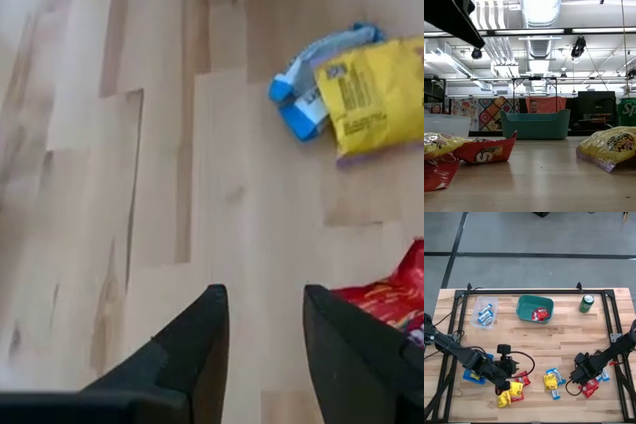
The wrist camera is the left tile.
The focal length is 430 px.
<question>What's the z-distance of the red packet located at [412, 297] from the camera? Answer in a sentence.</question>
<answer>It's roughly 21.6 cm from the lens.</answer>
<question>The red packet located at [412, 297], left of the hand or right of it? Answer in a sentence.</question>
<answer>I'd say right.</answer>
